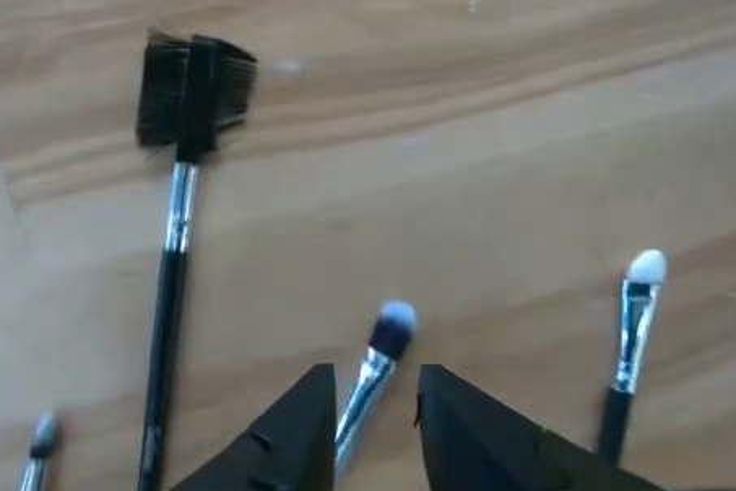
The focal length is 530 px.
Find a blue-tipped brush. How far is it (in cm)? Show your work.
Pixel: (377, 351)
Edge pixels: (338, 475), (404, 302)
Span in the image = √((404 - 338)² + (475 - 302)²) = 185 px
Physical span ≈ 5.1 cm
Depth = focal length · physical span / span in the image = 530 · 5.1 / 185 = 14.6 cm
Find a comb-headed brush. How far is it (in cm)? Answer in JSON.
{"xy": [177, 179], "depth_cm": 12.8}
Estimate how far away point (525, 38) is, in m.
0.131
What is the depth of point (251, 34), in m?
0.125
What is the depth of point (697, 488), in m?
0.157
